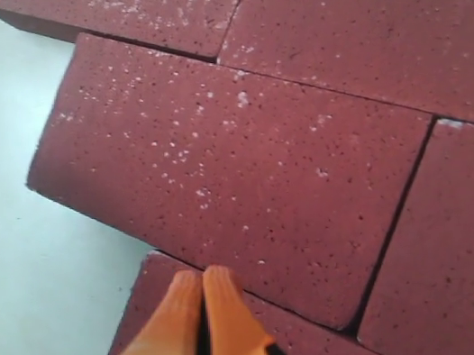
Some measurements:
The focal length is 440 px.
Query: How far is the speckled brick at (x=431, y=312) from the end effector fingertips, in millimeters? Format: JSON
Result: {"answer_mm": 138}
